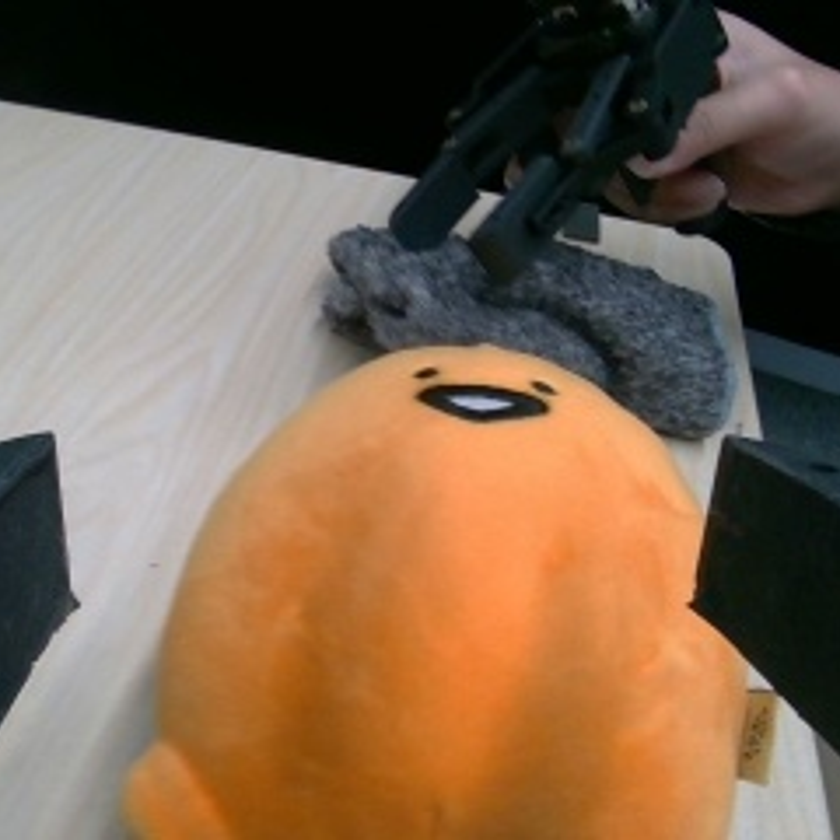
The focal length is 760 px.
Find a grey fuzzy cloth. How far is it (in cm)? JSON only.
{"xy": [589, 313], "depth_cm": 30.2}
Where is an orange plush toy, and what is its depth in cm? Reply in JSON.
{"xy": [453, 673], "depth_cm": 12.7}
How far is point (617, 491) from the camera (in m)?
0.15
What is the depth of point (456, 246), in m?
0.34
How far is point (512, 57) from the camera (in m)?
0.31
